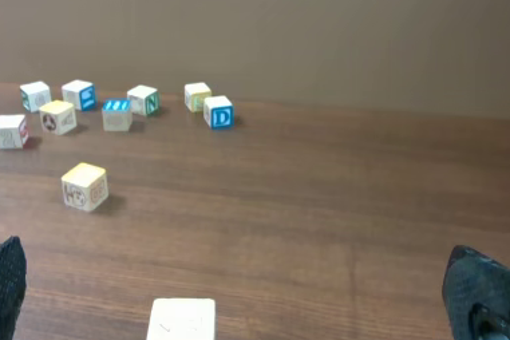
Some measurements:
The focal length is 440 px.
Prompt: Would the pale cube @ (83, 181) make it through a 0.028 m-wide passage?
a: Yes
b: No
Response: b: No

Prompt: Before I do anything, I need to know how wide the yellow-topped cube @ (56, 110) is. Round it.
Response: 0.04 m.

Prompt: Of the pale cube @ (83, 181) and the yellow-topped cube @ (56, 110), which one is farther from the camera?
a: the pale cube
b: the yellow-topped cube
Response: b: the yellow-topped cube

